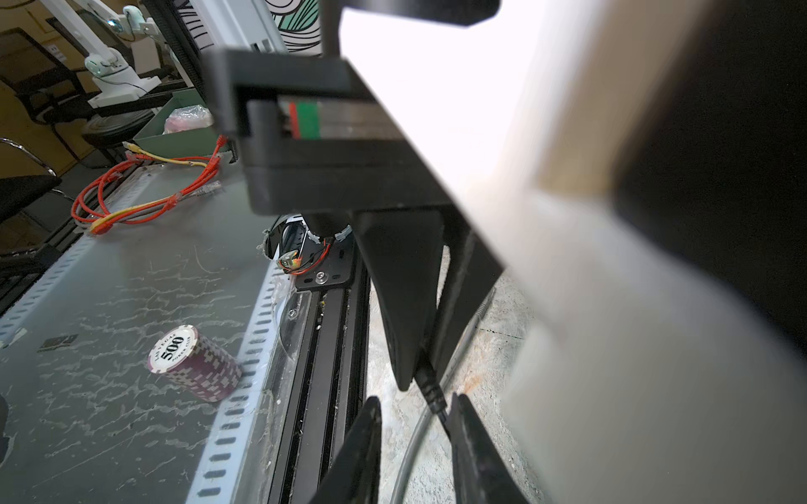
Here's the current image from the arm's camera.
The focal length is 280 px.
What's the depth to the thin black plug @ (432, 395) in inches? Round it. Return JSON.
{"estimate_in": 4}
